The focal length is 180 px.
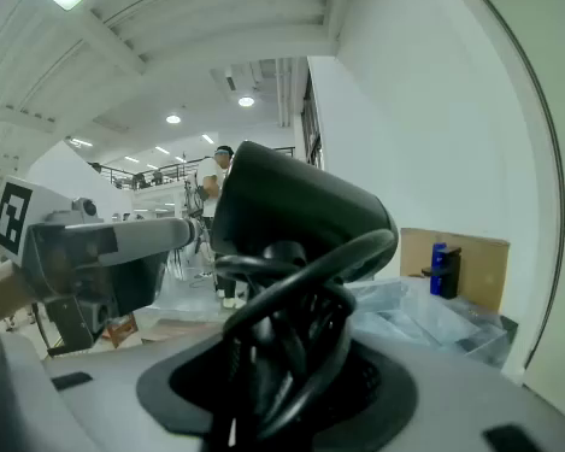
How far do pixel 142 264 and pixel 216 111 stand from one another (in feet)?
23.749

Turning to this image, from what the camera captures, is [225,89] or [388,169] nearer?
[388,169]

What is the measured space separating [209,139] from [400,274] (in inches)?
300.23

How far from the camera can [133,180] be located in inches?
230.33

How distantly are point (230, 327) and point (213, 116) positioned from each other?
748.3 centimetres

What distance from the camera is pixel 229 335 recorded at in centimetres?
7.5

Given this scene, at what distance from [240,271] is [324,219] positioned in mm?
54

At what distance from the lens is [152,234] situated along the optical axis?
0.118 m

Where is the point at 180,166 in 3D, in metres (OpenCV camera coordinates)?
(-3.822, -2.257, 6.100)

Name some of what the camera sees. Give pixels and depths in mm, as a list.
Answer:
- hair dryer (294, 212): 97 mm

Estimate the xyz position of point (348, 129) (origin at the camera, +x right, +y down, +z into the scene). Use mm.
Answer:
(621, -903, 1547)

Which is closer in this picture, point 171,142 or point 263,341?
point 263,341

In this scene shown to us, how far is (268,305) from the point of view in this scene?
71mm

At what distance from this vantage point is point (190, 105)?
506.8 cm

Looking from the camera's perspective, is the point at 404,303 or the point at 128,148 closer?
the point at 404,303

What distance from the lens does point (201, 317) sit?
154.5cm

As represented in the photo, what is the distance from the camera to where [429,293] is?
52.1cm

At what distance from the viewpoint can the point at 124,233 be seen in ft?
0.339
